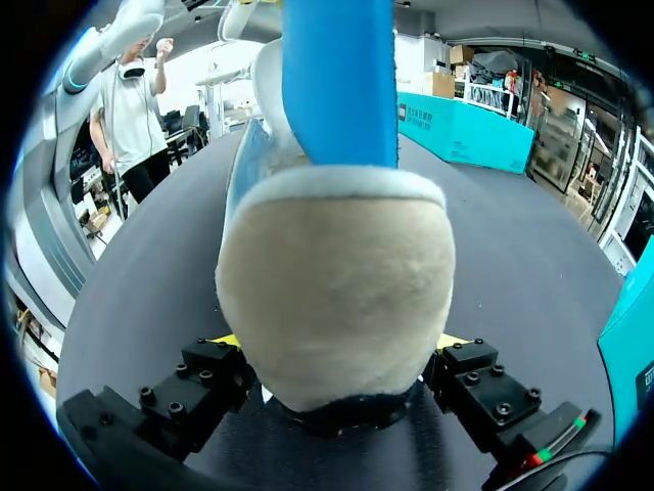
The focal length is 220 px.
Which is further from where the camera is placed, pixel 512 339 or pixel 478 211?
pixel 478 211

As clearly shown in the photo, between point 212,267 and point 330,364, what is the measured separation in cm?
16.8

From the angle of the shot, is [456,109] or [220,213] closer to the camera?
[220,213]

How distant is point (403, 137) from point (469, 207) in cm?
37.5

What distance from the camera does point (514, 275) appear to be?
0.164 meters

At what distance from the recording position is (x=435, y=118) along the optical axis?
1.242ft

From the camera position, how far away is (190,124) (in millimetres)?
1691

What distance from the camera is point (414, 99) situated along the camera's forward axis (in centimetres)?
44.1

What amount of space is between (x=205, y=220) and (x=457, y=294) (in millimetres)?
285

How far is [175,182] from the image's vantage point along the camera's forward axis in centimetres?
35.0

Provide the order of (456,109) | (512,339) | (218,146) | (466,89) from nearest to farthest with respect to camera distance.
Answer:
1. (512,339)
2. (456,109)
3. (218,146)
4. (466,89)

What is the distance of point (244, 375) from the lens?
0.245 ft

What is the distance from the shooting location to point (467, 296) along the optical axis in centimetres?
15.2

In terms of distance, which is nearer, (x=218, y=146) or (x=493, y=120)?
(x=493, y=120)

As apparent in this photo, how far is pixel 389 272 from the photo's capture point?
0.165ft

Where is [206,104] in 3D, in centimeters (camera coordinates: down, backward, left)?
(-136.9, -135.0, 125.0)

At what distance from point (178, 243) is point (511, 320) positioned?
0.345m

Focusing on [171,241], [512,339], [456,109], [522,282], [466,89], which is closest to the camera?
[512,339]

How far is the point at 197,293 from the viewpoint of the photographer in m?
0.151

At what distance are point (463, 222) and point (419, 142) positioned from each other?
1.164ft

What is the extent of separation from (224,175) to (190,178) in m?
0.104

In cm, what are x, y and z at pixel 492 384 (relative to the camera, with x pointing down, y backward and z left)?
(4.6, -5.0, -5.2)

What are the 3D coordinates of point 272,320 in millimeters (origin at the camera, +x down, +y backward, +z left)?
(18, -51, 18)
